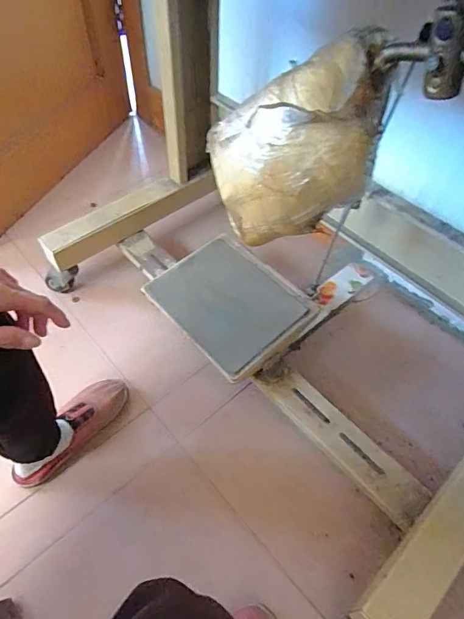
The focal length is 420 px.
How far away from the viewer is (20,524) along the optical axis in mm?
669

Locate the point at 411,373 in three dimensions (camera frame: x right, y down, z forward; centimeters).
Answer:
(37.6, 13.3, 87.9)

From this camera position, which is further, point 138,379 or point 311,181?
point 138,379

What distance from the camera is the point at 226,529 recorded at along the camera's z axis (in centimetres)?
66.2

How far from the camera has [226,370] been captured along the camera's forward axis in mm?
707

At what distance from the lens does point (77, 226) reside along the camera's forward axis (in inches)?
34.49

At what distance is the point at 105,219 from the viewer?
899mm

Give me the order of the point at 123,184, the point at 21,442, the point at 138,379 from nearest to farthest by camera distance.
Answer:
the point at 21,442
the point at 138,379
the point at 123,184

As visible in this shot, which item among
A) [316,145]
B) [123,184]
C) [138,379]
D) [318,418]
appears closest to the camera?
[316,145]

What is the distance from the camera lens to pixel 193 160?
1024 mm

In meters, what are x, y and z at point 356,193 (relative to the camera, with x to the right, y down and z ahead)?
(0.102, -0.095, 0.344)

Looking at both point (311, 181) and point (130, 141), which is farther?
point (130, 141)

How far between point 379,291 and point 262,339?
425 millimetres

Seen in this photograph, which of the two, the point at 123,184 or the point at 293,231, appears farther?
the point at 123,184

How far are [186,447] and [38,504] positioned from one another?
25.4 centimetres

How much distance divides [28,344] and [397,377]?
728 mm

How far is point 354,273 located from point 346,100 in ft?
2.628

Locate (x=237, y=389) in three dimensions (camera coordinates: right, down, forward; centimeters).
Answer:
(1.0, 15.3, 80.3)

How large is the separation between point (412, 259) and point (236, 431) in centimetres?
45.0

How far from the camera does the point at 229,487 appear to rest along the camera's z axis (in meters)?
0.698

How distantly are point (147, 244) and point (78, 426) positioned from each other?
0.422m

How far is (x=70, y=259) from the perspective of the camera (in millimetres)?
857

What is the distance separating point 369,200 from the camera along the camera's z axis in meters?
0.730
